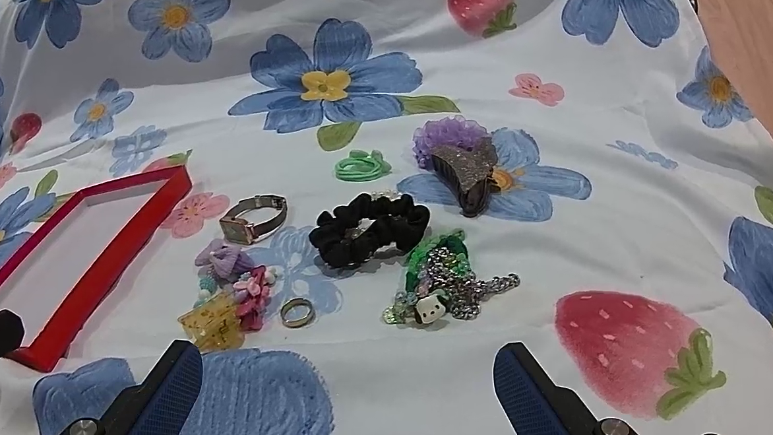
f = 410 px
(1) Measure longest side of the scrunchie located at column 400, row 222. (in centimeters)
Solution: Roughly 9.0 centimeters
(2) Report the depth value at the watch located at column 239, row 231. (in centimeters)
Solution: Roughly 35.1 centimeters
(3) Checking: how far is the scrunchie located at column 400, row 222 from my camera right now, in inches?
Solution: Roughly 11.8 inches
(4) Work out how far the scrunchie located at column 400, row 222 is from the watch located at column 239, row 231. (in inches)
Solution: Roughly 5.7 inches
